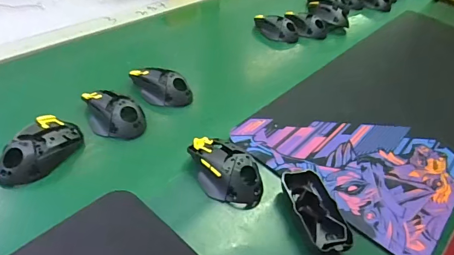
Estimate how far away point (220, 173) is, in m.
0.46
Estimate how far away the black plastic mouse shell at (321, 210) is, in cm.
45.3
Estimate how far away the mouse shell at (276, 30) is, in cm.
85.4
